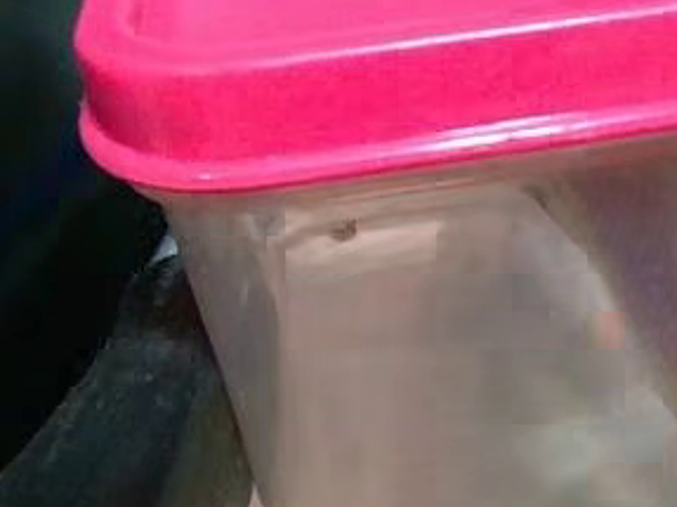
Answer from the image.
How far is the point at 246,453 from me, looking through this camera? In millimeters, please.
90
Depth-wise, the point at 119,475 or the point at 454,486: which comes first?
point at 119,475
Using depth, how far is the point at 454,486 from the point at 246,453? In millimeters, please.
21
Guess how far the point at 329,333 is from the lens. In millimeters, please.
76
